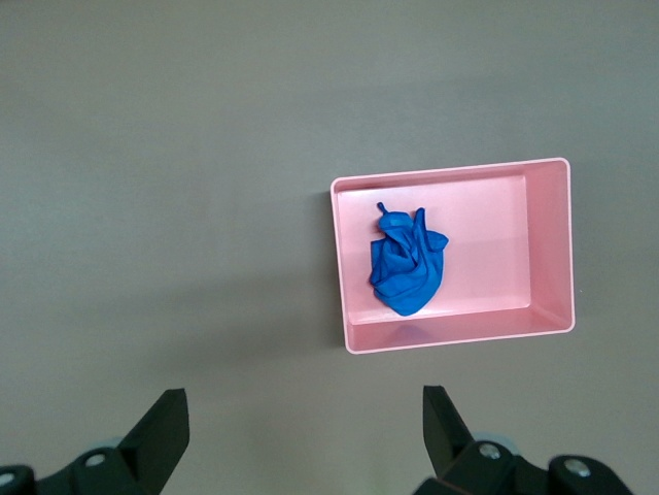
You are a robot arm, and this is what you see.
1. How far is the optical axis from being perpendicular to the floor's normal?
84 deg
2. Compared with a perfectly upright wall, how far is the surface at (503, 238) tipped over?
90 deg
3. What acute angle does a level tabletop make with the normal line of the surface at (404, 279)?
69 deg
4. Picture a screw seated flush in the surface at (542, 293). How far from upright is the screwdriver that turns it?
84 deg
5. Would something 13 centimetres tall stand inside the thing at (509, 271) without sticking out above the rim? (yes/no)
no
